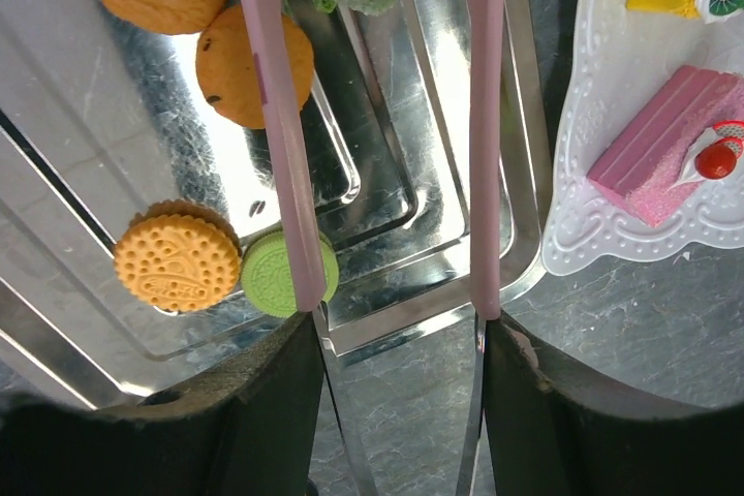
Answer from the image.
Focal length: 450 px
Would translating the round orange biscuit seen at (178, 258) in the image's +x direction increase its horizontal distance from the gripper?
no
Would the gripper's fingertips need to travel more than 9 cm in a straight line to reach the pink cake?
yes
On screen, must the pink cake move down or up to reach the round orange biscuit?
down
